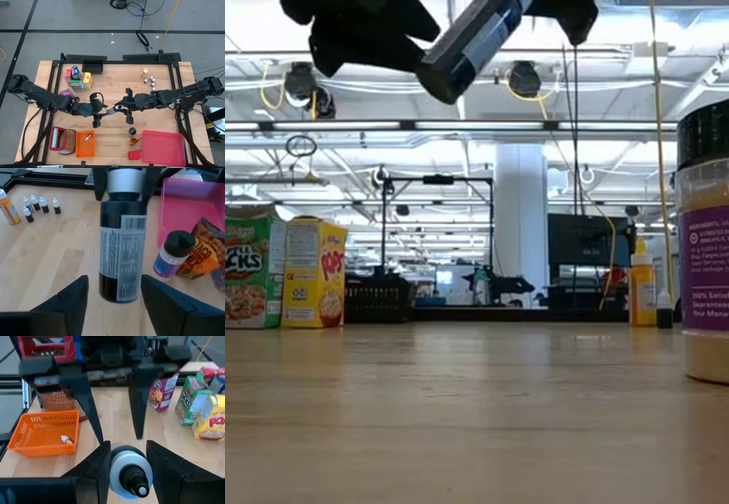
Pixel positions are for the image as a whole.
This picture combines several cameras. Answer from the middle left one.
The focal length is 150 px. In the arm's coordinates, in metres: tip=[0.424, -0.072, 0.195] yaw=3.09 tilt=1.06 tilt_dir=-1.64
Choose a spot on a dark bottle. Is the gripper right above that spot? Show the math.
Dark bottle: at (121, 256)
Where the gripper would land: (113, 279)
Gap right in the image ≈ 0.005 m
Gap up in the image ≈ 0.009 m
Image right, in the arm's axes = (cos(yaw), sin(yaw)) = (cos(3.09), sin(3.09)) = (-0.999, 0.052)
Image up, in the arm's axes = (-sin(yaw), cos(yaw)) = (-0.052, -0.999)
Move = gap right · image right + gap up · image up = 0.005 · (-0.999, 0.052) + 0.009 · (-0.052, -0.999) = (-0.005, -0.009) m
Goal = tip + move = (0.424, -0.072) + (-0.005, -0.009) = (0.419, -0.081) m
Distance to move = √((-0.005)² + (-0.009)²) = 0.010 m
Lined up (within 0.02 m)? 0.010 < 0.02, so yes
